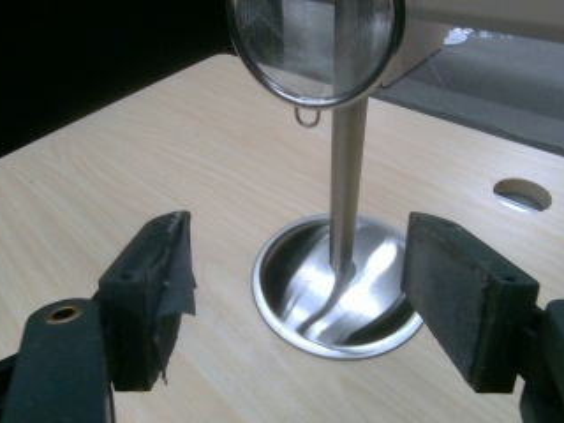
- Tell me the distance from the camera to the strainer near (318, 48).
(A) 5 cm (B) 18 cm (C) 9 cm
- (B)
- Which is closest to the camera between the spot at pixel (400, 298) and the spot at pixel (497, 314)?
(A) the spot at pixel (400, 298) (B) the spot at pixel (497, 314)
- (B)
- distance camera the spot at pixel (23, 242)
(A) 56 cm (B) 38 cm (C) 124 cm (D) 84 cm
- (B)
